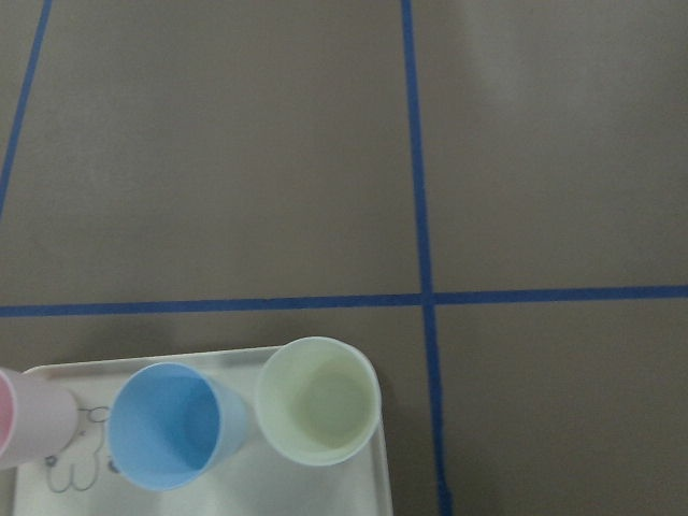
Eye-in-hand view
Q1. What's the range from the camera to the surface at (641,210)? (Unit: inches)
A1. approximately 15.7 in

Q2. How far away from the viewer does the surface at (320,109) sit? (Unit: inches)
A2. approximately 18.4 in

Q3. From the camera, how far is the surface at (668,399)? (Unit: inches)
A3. approximately 14.0 in

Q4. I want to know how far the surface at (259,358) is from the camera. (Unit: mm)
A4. approximately 394 mm

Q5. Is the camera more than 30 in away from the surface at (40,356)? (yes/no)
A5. no

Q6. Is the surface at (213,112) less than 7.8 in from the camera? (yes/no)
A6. no

